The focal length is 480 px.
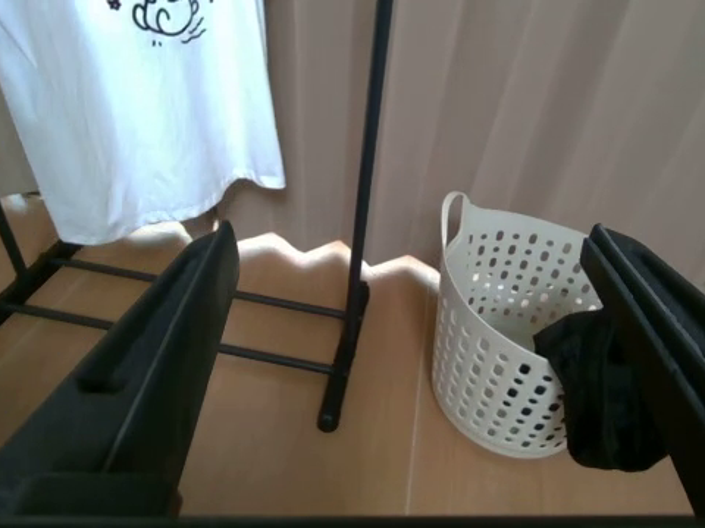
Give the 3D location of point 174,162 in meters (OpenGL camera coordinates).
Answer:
(-0.301, 0.173, -0.827)

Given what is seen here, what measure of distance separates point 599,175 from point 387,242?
0.516 meters

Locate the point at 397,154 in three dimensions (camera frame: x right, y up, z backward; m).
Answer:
(0.101, 0.241, -1.051)

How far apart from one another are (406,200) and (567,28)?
0.487 metres

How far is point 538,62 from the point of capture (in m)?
0.874

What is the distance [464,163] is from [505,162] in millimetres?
88

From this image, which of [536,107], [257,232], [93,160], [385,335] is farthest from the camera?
[257,232]

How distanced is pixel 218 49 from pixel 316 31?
21.0 centimetres

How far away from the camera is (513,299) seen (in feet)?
3.490

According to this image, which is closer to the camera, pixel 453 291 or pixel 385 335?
pixel 453 291

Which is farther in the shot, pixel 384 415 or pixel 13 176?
pixel 13 176

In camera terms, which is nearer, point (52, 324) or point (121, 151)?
point (121, 151)

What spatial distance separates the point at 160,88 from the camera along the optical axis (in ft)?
2.465

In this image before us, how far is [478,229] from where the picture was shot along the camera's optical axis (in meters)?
0.943

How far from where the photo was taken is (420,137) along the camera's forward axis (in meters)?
1.037

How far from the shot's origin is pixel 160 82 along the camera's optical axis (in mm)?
745

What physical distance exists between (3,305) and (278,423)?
0.653 m

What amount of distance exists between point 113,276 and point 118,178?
488mm

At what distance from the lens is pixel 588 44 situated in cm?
83.5

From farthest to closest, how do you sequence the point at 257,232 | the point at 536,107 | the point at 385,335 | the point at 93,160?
the point at 257,232, the point at 385,335, the point at 536,107, the point at 93,160

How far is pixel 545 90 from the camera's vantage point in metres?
0.906

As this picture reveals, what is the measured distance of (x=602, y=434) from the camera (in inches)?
22.82

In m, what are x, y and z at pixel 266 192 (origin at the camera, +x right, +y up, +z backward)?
(-0.214, 0.179, -1.219)
